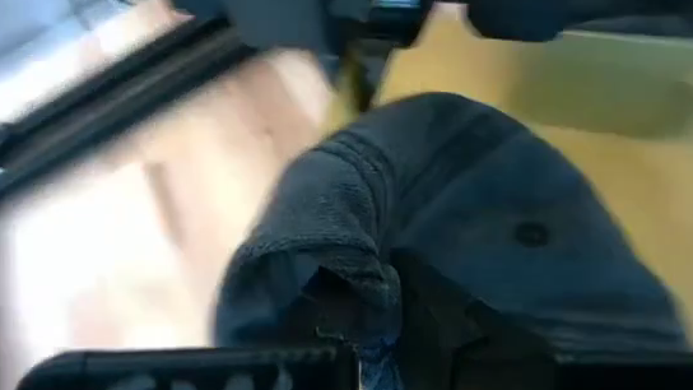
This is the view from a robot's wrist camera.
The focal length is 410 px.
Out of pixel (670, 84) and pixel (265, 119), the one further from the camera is pixel (265, 119).
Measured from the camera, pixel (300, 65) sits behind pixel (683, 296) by 5.3 inches.
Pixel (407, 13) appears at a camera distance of 6.7 inches.
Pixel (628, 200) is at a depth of 8.9 inches.
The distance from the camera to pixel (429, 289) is 3.1 inches.
